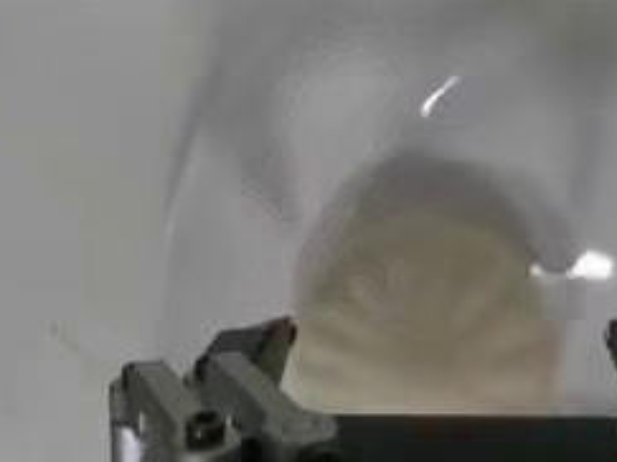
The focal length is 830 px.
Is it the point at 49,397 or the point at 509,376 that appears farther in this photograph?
the point at 49,397

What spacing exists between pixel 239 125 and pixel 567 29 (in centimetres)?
10.4

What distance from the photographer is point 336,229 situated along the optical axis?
269 millimetres

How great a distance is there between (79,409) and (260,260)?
3.34 inches

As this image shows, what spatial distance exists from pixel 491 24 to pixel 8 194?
0.167 meters

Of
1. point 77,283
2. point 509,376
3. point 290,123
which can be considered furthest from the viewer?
point 77,283

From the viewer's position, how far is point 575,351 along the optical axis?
26.8 cm

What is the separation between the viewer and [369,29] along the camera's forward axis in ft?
0.804

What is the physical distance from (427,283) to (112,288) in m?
0.113

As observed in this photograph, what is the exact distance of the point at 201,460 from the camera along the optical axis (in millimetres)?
153

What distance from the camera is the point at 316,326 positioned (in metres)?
0.254

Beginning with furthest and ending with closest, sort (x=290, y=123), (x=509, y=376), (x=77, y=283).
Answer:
(x=77, y=283), (x=290, y=123), (x=509, y=376)

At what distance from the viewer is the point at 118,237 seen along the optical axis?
0.286 meters

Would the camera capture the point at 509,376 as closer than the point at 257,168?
Yes

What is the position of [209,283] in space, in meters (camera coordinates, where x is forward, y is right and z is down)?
(0.266, -0.030, 0.015)

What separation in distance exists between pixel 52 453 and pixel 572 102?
210 mm

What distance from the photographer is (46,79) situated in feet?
0.916

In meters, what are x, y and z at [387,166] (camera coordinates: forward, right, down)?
(0.263, 0.025, -0.021)

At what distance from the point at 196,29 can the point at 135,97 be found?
0.030 metres

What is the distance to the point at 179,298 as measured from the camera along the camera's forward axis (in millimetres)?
265

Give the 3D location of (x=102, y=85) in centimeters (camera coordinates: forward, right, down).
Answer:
(27.7, -6.6, -4.8)

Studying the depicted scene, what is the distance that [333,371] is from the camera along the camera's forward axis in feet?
0.819

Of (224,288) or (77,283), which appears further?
(77,283)
